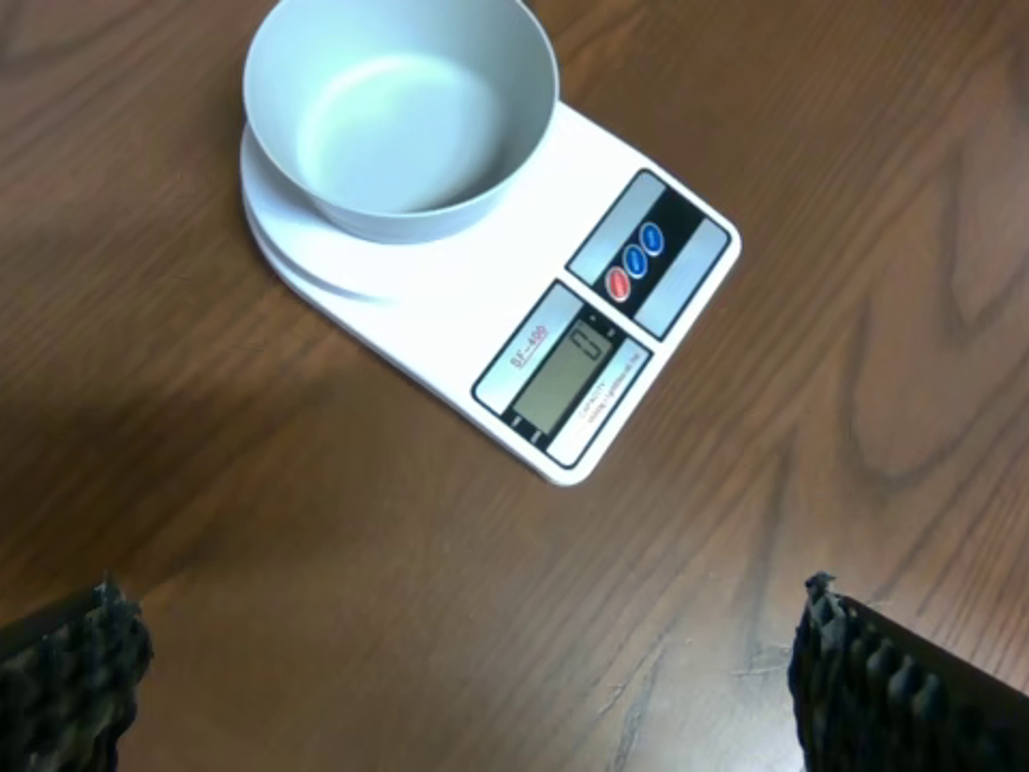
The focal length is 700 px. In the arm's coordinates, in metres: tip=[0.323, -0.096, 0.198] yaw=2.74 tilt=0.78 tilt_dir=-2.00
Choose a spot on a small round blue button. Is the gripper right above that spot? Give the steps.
Small round blue button: pixel (652, 236)
Spot straight below the gripper: (455, 620)
Offset right in the image ≈ 0.088 m
Offset up in the image ≈ 0.171 m
Image right, in the arm's axes = (cos(yaw), sin(yaw)) = (cos(2.74), sin(2.74)) = (-0.920, 0.391)
Image up, in the arm's axes = (-sin(yaw), cos(yaw)) = (-0.391, -0.920)
Move = offset right * image right + offset up * image up = 0.088 * (-0.920, 0.391) + 0.171 * (-0.391, -0.920) = (-0.148, -0.123) m
Target = tip + move = (0.323, -0.096) + (-0.148, -0.123) = (0.175, -0.219) m
Length of the move = sqrt((-0.148)^2 + (-0.123)^2) = 0.192 m
Lined up (within 0.02 m)? 0.192 >= 0.02, so no
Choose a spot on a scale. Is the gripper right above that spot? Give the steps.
Scale: pixel (528, 314)
Spot straight below the gripper: (455, 620)
Offset right in the image ≈ 0.029 m
Offset up in the image ≈ 0.129 m
Image right, in the arm's axes = (cos(yaw), sin(yaw)) = (cos(2.74), sin(2.74)) = (-0.920, 0.391)
Image up, in the arm's axes = (-sin(yaw), cos(yaw)) = (-0.391, -0.920)
Move = offset right * image right + offset up * image up = 0.029 * (-0.920, 0.391) + 0.129 * (-0.391, -0.920) = (-0.077, -0.107) m
Target = tip + move = (0.323, -0.096) + (-0.077, -0.107) = (0.246, -0.203) m
Length of the move = sqrt((-0.077)^2 + (-0.107)^2) = 0.132 m
Lined up (within 0.02 m)? 0.132 >= 0.02, so no
